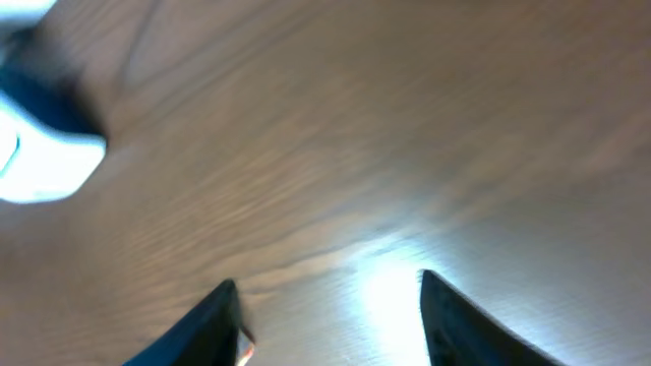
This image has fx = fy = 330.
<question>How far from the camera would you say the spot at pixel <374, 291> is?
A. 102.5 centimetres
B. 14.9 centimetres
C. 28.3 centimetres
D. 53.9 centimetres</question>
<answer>C. 28.3 centimetres</answer>
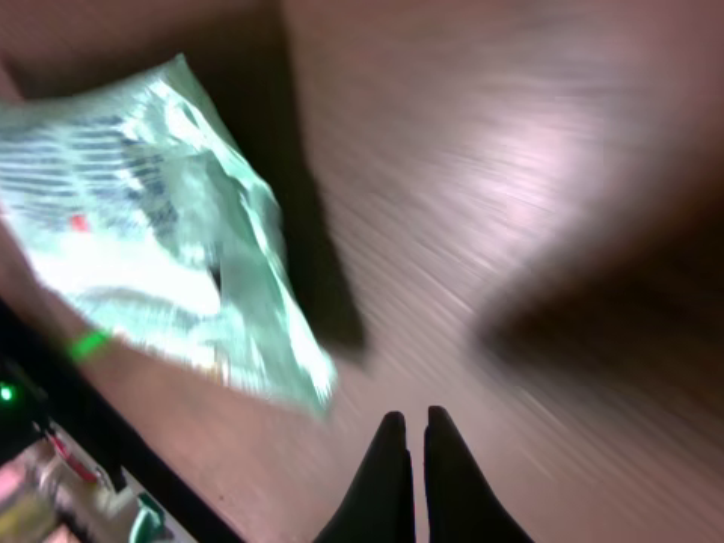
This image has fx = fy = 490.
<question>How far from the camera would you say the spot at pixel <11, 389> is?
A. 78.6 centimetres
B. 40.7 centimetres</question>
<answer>B. 40.7 centimetres</answer>
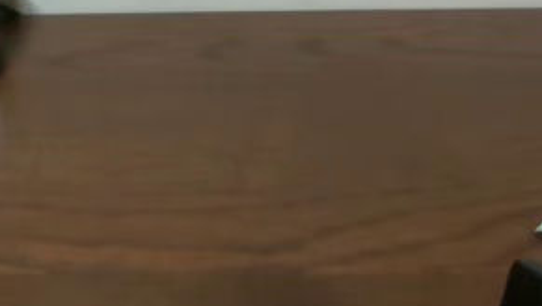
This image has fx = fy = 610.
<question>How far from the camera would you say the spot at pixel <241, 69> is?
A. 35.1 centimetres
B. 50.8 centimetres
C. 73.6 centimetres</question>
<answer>B. 50.8 centimetres</answer>
